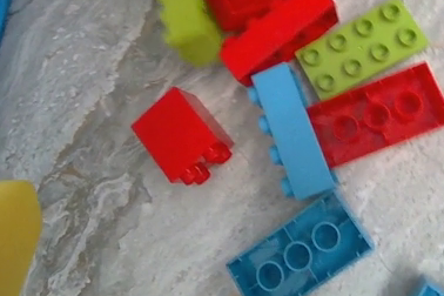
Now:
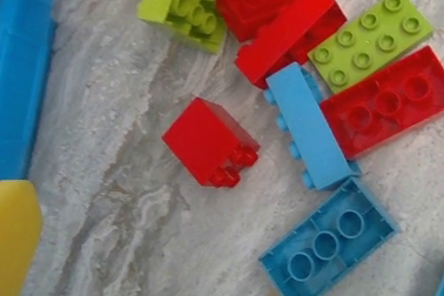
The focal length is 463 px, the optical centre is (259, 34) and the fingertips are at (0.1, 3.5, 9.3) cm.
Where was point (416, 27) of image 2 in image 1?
[412, 40]
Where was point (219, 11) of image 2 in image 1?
out of view
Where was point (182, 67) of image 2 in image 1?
[156, 49]
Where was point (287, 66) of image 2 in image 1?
[275, 65]
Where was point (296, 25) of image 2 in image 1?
[289, 23]
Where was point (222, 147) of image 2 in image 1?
[197, 143]
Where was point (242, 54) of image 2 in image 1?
[228, 47]
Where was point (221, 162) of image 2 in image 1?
[194, 159]
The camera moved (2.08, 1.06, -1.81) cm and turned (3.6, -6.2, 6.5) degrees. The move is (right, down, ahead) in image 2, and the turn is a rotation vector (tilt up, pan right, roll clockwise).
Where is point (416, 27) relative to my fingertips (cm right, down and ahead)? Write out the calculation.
In image 1: (412, 40)
Lens distortion: small
With the camera's turn undone = (412, 40) rotated by (-3.6, 6.2, -6.5) degrees = (471, 49)
Shift in x = 471 - 416 = 55 px
Pixels from centre = 471 - 259 = 212 px
Depth = (focal length * move right - pixels from centre * move ahead) / shift = (463 * 2.08 - 212 * (-1.81)) / 55 = (963.04 - (-383.72)) / 55 = 1346.76 / 55 = 24.5 cm
Right of the camera = (x - centre x) * depth / focal length = (416 - 259) * 24.5 / 463 = 8.3 cm
Down from the camera = (y - centre y) * depth / focal length = (27 - 34) * 24.5 / 463 = -0.4 cm
From the fingertips = (right, down, depth) - fingertips = (8.3, -0.4, 24.5) - (0.1, 3.5, 9.3) = (8.2, -3.9, 15.2) cm
Between the fingers? no
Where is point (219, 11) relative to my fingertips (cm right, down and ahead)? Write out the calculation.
In image 1: out of view, so can't triangulate
Estimated depth: about 28.1 cm
Right of the camera = (x - centre x) * depth / focal length = (219 - 259) * 28.1 / 463 = -2.4 cm
Down from the camera = (y - centre y) * depth / focal length = (11 - 34) * 28.1 / 463 = -1.4 cm
From the fingertips = (right, down, depth) - fingertips = (-2.4, -1.4, 28.1) - (0.1, 3.5, 9.3) = (-2.5, -4.9, 18.8) cm
Between the fingers? no
